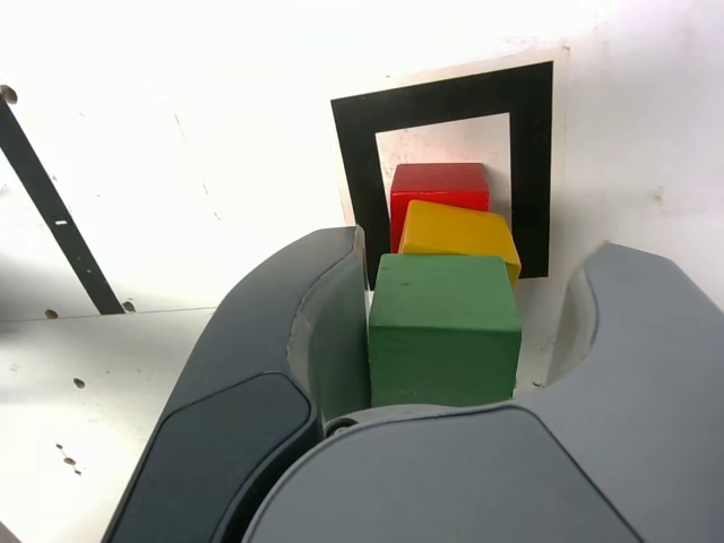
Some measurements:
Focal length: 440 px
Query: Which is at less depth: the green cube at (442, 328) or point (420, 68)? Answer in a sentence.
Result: I'd say the green cube at (442, 328).
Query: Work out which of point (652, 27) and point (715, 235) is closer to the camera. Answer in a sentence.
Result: The nearer one is point (652, 27).
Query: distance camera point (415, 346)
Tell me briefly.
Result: Depth: 0.120 metres.
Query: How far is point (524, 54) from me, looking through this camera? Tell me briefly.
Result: About 0.185 metres.
